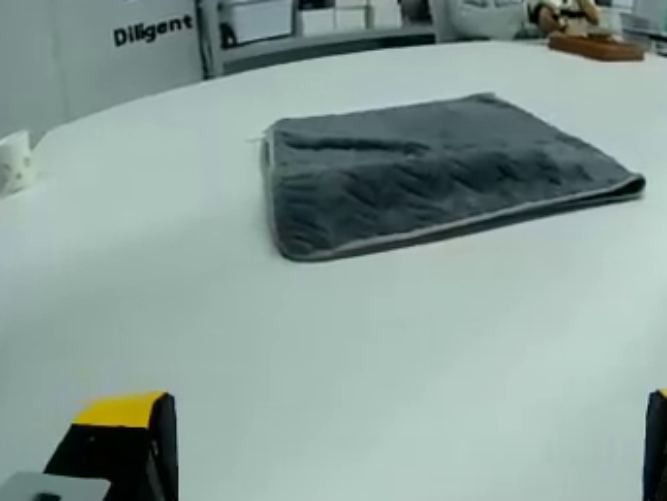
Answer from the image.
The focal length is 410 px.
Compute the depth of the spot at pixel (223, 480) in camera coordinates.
About 17.0 centimetres
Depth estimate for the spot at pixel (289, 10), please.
About 218.3 centimetres
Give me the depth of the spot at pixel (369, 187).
About 32.9 centimetres
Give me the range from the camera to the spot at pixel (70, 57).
About 197.0 centimetres
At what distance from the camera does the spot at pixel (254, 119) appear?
About 63.3 centimetres
